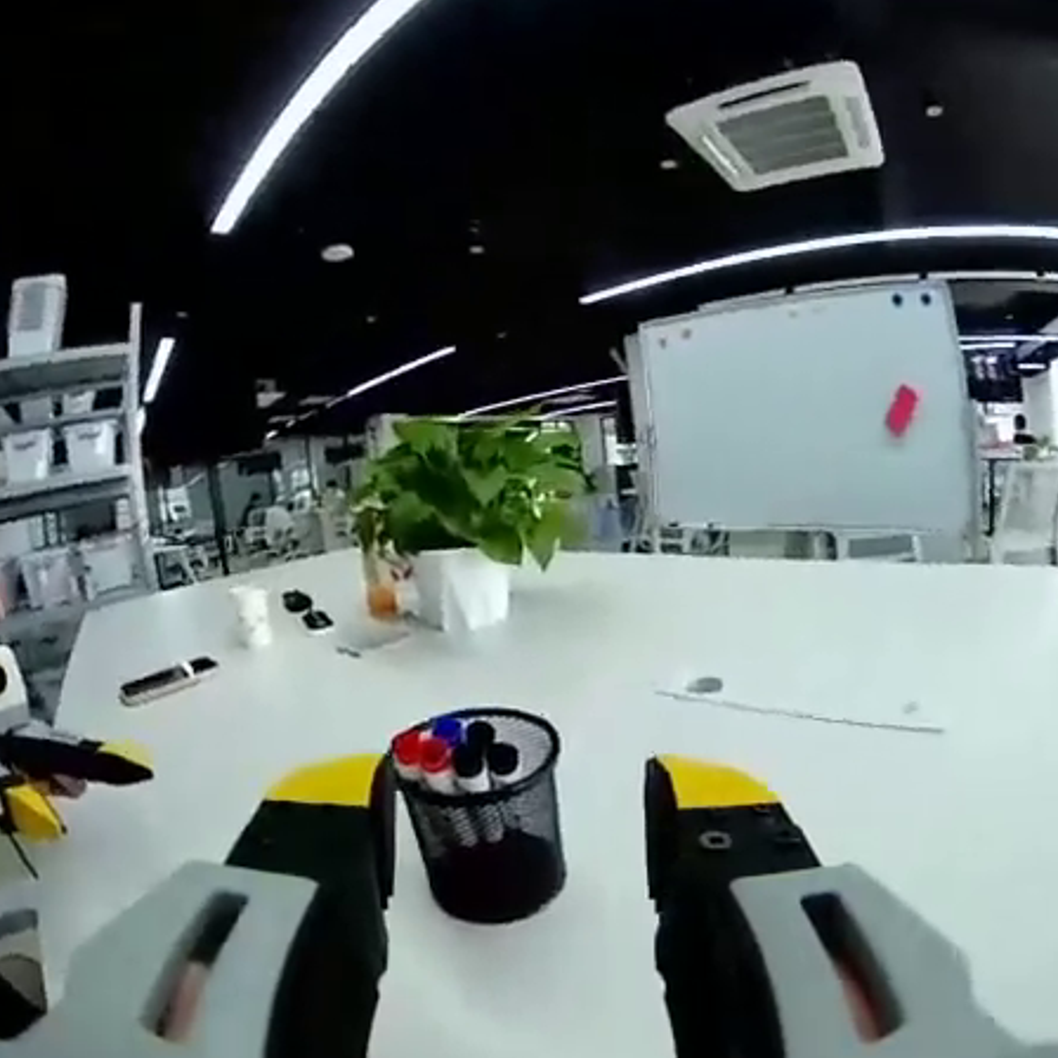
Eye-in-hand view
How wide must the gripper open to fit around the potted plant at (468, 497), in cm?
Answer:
29.3
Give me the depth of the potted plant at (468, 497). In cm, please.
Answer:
67.5
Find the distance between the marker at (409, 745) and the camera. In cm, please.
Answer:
20.2
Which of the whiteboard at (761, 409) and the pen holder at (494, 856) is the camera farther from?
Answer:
whiteboard
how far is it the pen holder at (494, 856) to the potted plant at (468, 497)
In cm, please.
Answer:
51.5
